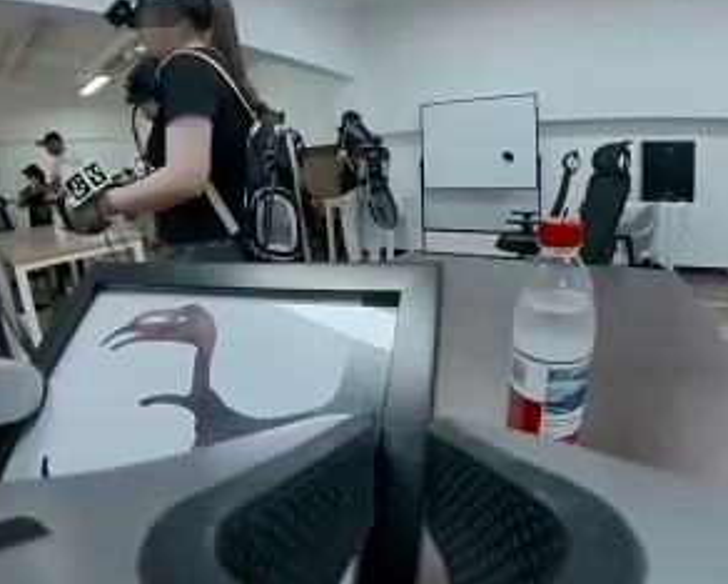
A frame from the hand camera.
* **point-to-point distance the spot at pixel [522, 1]–the spot at pixel [704, 8] (meters):** 1.7
* **closest to lens, the spot at pixel [430, 131] or the spot at pixel [554, 111]:** spot at pixel [554, 111]
* **range the spot at pixel [430, 131] to the spot at pixel [671, 61] (meters):** 2.4
* **the spot at pixel [522, 1] distance from viewpoint (meters):** 2.8
* **distance from the spot at pixel [637, 28] to the spot at pixel [554, 111] (meters):** 1.1
* **the spot at pixel [704, 8] depth (from camera) (meters):** 1.9
